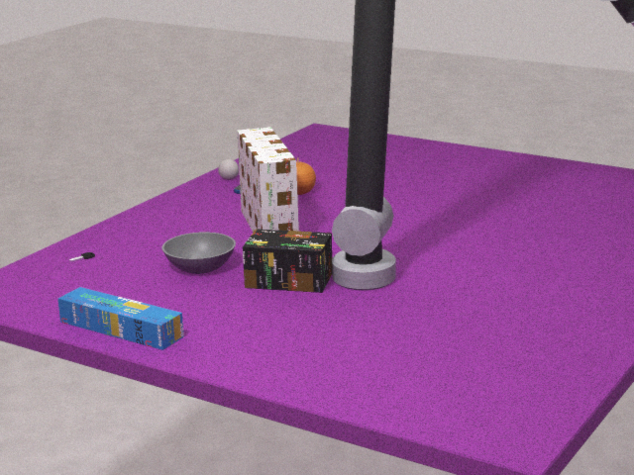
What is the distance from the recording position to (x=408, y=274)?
1.91 m

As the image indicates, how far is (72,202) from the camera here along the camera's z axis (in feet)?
15.31

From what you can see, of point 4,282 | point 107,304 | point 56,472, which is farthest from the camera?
point 56,472

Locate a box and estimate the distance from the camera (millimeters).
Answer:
[266, 181], 1978 millimeters

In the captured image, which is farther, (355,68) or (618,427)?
(618,427)

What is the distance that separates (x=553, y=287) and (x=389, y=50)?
43.3 centimetres

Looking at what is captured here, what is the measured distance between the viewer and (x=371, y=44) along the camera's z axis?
173.5 cm

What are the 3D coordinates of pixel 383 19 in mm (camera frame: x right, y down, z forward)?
(93, -305, 1725)

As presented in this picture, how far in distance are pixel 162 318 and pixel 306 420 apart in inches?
11.22

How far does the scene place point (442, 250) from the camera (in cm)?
199.9

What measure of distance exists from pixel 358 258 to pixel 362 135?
19.5 cm

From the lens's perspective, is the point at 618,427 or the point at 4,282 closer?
the point at 4,282

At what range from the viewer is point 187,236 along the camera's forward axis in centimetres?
199.6

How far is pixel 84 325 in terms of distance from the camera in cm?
175.7

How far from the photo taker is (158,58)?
690.5cm

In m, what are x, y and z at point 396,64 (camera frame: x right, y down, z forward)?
(0.426, -0.924, 6.604)

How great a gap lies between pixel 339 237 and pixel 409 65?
484.0 centimetres

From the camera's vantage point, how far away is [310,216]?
2.17 meters
